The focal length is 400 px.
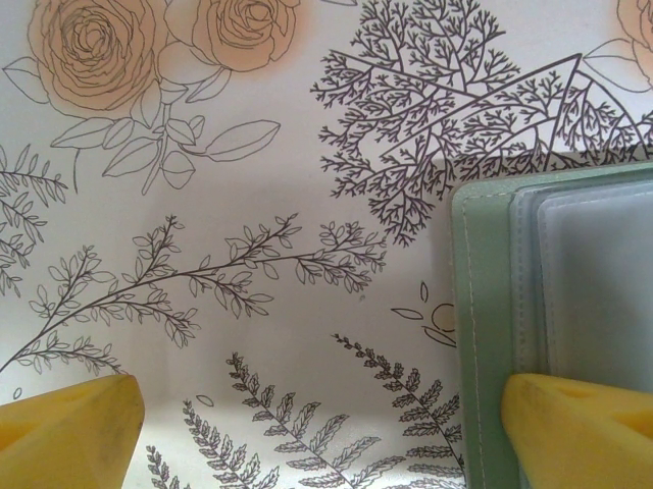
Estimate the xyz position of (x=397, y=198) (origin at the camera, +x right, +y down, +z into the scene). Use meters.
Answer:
(0.016, -0.012, 0.097)

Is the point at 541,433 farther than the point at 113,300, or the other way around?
the point at 113,300

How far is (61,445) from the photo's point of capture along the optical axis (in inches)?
2.43

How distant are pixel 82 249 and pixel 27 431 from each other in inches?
2.23

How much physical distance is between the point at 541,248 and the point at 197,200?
0.084 m

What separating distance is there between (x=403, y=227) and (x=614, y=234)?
45mm

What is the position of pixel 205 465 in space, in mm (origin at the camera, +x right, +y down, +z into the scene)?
(-35, 61, 109)

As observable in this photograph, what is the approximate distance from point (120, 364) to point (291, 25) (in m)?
0.101

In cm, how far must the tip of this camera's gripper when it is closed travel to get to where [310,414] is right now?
1.6

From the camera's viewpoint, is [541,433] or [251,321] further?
[251,321]

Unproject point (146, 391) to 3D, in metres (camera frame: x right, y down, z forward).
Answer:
(-0.051, 0.041, 0.110)

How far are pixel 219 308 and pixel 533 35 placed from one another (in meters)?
0.101

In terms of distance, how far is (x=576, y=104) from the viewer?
0.091m

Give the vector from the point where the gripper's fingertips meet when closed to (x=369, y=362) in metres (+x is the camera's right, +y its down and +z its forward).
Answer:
(0.008, -0.005, 0.007)

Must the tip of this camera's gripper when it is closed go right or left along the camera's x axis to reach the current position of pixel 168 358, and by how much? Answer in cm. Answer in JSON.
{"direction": "left", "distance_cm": 4.6}

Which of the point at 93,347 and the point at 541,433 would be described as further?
the point at 93,347

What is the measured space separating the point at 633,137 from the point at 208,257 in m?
0.106

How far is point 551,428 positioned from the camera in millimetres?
79

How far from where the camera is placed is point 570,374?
0.287ft

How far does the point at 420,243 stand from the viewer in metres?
0.097

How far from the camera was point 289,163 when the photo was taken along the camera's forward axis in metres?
0.100

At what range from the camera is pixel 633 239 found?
83mm

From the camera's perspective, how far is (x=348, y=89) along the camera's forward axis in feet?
0.319

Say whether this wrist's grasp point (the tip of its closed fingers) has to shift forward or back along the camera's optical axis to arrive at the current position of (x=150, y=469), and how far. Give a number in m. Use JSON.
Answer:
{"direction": "forward", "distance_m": 0.018}

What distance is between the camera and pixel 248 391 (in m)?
0.106
